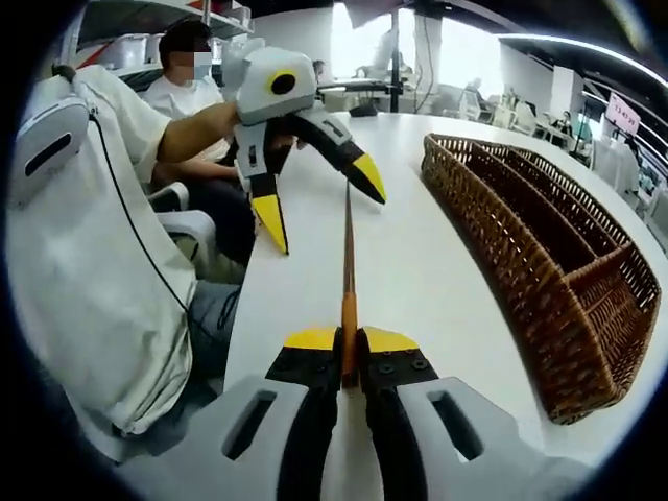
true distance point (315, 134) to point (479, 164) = 8.9 inches
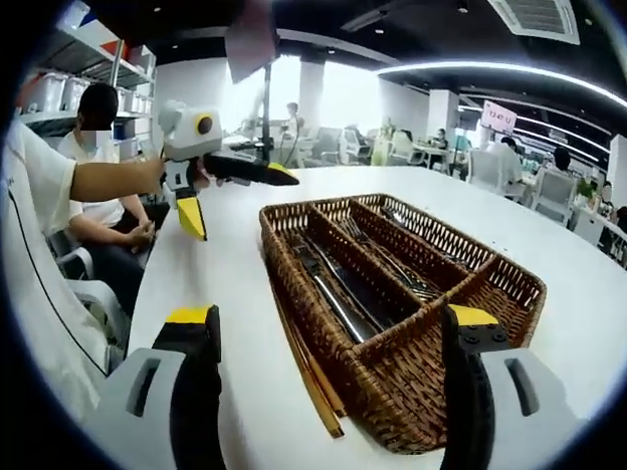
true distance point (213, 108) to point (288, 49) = 188.2 inches
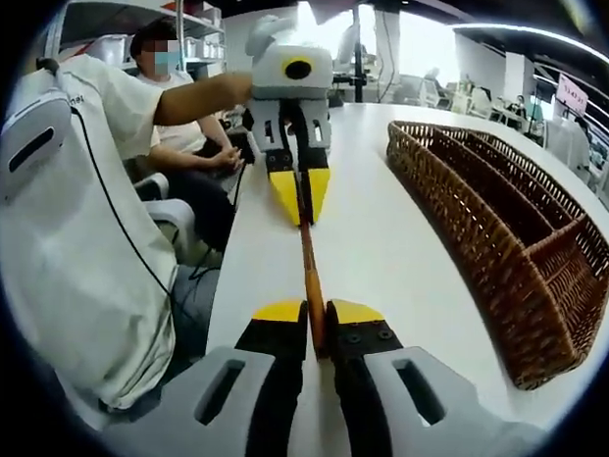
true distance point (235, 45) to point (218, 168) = 129.3 inches
